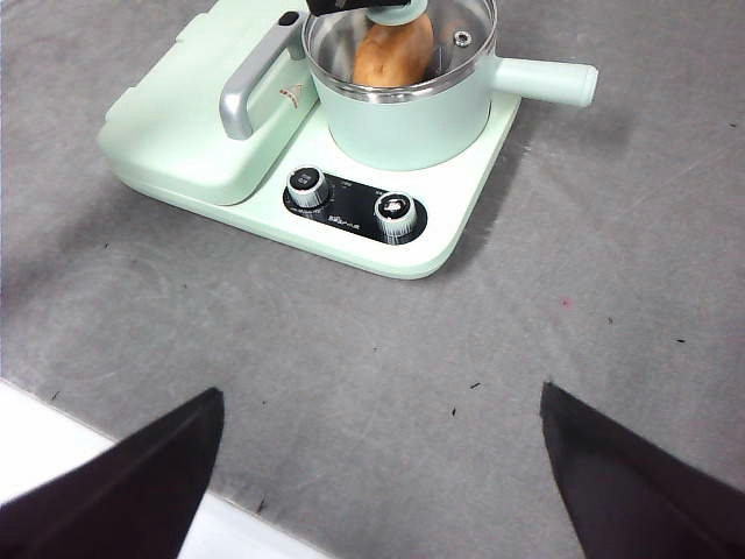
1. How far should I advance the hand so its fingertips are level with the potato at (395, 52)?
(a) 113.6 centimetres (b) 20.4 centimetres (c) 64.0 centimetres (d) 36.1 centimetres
d
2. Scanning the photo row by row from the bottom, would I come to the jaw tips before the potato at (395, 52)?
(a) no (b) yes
b
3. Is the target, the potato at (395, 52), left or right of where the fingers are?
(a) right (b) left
a
